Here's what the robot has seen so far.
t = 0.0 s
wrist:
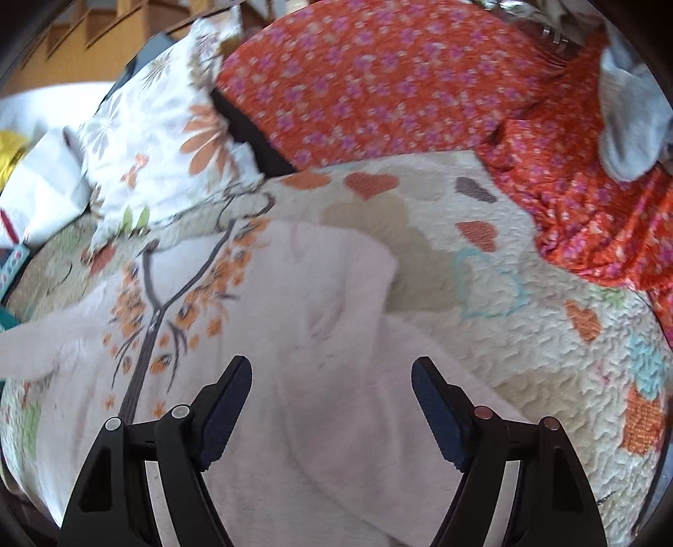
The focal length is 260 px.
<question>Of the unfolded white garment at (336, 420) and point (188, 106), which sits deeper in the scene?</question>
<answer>point (188, 106)</answer>
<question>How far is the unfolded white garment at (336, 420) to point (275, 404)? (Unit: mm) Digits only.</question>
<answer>47</answer>
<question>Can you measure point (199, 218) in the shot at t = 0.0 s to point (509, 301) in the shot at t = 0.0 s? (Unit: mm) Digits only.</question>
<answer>466</answer>
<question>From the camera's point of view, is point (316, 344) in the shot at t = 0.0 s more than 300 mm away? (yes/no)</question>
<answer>No.</answer>
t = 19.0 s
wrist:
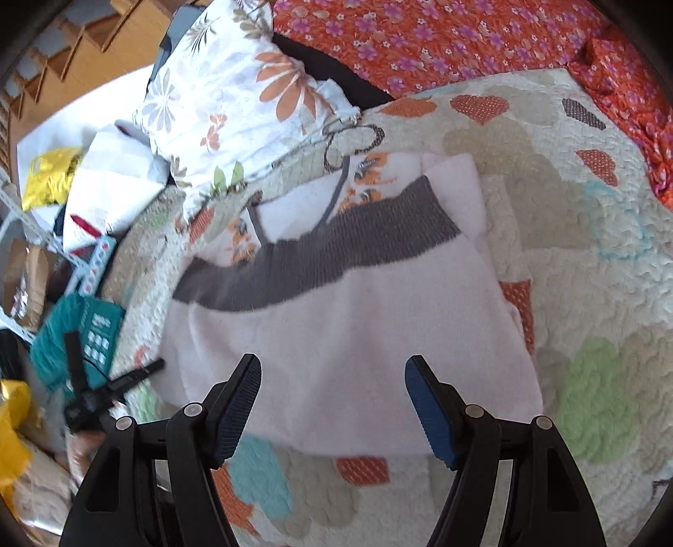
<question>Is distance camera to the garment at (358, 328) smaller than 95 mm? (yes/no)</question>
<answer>No.</answer>
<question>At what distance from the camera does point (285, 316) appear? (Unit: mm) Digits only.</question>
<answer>235</answer>
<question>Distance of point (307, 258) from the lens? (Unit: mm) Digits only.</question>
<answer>248</answer>
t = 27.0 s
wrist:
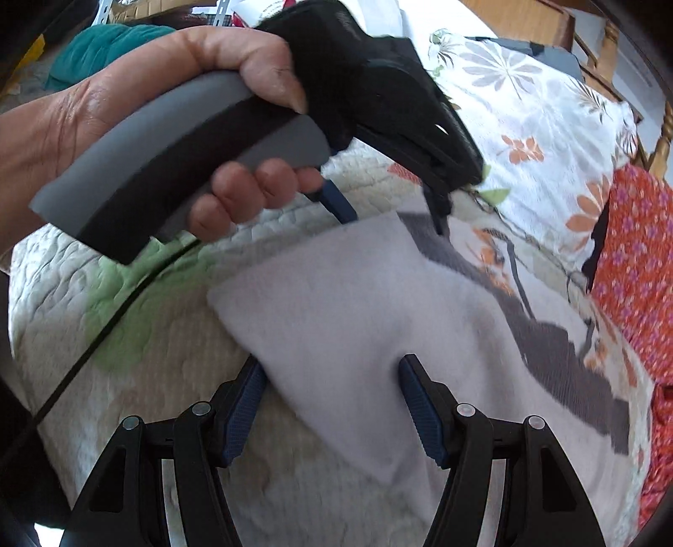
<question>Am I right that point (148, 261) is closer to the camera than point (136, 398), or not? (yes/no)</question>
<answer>No.</answer>
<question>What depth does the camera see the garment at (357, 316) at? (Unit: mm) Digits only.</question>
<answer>127</answer>
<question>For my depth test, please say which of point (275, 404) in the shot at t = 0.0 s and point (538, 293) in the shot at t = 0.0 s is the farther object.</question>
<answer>point (538, 293) in the shot at t = 0.0 s</answer>
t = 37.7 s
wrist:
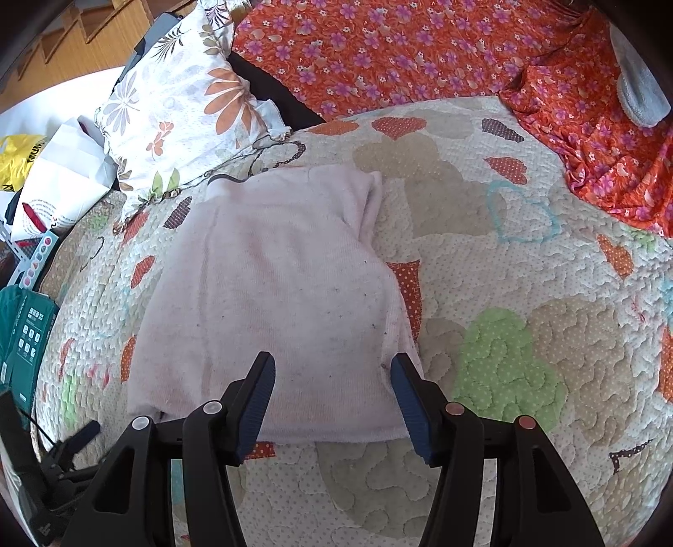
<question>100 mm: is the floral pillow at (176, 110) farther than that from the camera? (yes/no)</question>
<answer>Yes.</answer>
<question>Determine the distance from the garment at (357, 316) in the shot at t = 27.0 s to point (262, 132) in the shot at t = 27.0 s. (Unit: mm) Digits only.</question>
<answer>93</answer>
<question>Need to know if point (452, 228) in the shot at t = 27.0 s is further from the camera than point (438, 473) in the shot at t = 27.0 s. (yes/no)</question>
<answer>Yes.</answer>
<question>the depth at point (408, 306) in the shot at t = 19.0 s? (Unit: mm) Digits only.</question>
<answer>182</answer>
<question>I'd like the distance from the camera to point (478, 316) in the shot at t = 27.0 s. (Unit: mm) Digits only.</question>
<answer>137</answer>
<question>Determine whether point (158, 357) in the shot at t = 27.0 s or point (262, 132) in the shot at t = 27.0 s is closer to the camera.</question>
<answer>point (262, 132) in the shot at t = 27.0 s</answer>
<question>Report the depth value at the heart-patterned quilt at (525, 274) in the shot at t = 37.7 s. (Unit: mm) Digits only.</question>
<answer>173</answer>
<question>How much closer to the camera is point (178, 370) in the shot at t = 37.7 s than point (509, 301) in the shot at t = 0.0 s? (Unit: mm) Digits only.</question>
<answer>72</answer>
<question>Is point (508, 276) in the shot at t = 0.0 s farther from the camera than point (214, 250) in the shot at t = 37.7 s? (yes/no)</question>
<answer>Yes.</answer>
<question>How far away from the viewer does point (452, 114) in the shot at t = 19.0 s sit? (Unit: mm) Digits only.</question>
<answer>266</answer>
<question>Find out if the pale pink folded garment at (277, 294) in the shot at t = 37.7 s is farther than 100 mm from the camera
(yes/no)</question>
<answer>Yes.</answer>
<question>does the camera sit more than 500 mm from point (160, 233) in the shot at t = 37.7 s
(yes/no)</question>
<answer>No.</answer>
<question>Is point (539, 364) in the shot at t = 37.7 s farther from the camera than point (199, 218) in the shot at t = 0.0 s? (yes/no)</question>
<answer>No.</answer>
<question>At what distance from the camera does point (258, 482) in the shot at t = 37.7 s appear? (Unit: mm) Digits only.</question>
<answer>132</answer>
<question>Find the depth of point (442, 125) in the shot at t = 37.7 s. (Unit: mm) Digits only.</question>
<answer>313</answer>
